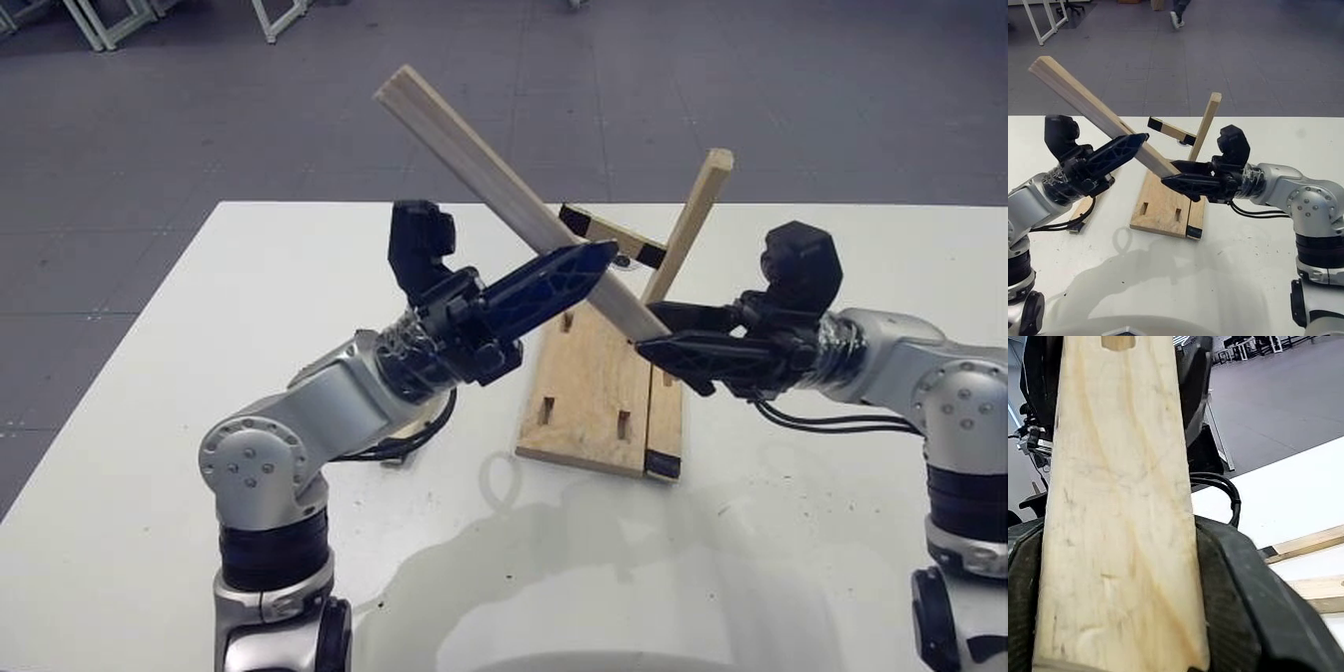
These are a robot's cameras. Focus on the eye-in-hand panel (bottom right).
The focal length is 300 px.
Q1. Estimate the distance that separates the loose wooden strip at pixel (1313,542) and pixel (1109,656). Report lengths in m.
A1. 0.411

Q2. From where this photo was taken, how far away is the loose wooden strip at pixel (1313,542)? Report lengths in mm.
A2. 430

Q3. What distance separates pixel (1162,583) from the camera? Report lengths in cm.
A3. 7.2

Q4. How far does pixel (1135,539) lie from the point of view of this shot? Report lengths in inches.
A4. 2.9

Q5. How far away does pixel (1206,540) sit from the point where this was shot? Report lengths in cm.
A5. 7.6

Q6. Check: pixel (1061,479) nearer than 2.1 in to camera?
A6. no

